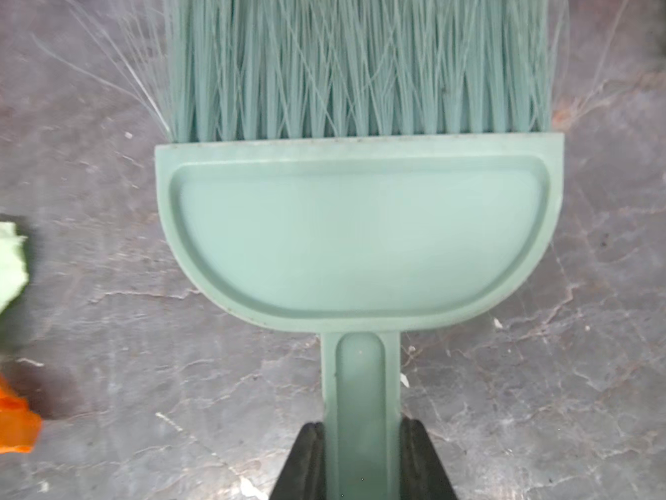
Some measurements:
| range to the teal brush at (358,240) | 9.9 cm |
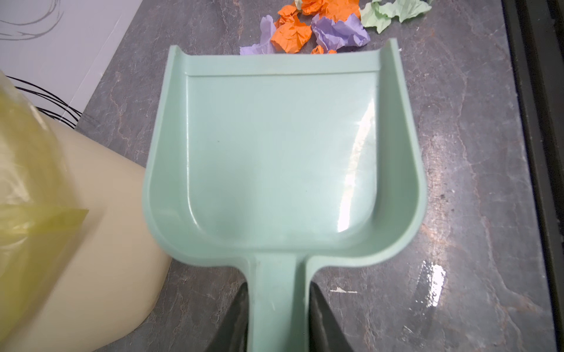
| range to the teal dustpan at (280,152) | 12.8 cm |
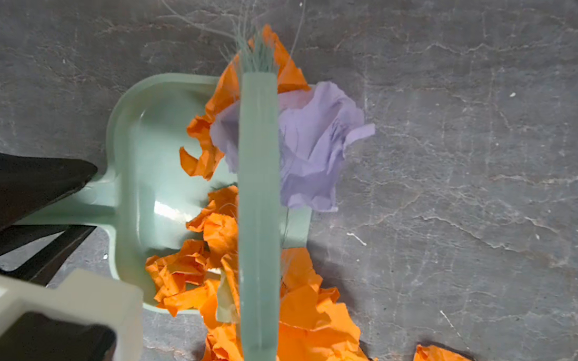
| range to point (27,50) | 21.9 cm |
